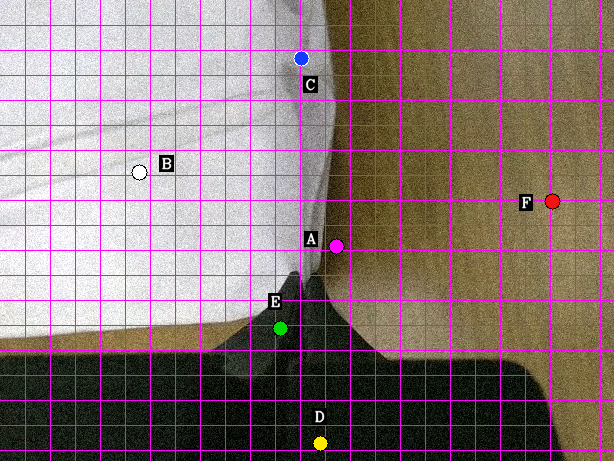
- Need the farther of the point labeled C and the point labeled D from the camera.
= point labeled C
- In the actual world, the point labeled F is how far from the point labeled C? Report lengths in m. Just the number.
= 0.145
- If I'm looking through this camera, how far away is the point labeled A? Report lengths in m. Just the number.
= 0.231
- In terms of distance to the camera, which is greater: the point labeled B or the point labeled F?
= point labeled B
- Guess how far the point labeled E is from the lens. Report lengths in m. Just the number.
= 0.093
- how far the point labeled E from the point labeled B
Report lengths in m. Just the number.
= 0.203
